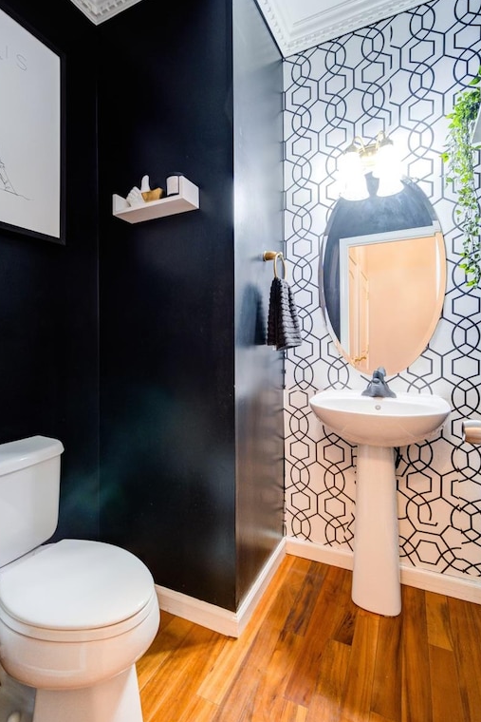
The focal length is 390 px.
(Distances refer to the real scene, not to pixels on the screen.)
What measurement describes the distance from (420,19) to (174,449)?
2.08m

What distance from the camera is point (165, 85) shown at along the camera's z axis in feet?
4.91

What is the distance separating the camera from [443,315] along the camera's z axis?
65.9 inches

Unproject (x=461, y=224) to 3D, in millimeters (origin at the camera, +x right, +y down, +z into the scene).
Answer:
(902, -562, 1617)

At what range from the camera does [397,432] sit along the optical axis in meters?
1.46

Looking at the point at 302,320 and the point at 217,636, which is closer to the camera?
the point at 217,636

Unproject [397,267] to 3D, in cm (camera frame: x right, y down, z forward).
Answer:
(70, -42, 175)

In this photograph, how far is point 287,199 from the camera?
1.92 meters

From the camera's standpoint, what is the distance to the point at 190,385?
1.50 m

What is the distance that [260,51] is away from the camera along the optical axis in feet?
5.32

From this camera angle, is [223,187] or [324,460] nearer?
[223,187]

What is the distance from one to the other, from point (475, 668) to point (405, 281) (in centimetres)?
144

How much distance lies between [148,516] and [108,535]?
27cm

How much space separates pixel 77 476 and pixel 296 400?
3.50 feet

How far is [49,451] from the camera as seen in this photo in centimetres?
129

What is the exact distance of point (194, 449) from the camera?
150 cm

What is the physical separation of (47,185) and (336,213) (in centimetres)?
126

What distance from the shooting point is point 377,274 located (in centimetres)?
180

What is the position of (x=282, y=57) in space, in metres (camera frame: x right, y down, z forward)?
(0.21, -1.52, 1.89)

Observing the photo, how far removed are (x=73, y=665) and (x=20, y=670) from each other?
0.14 metres

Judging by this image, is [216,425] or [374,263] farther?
[374,263]
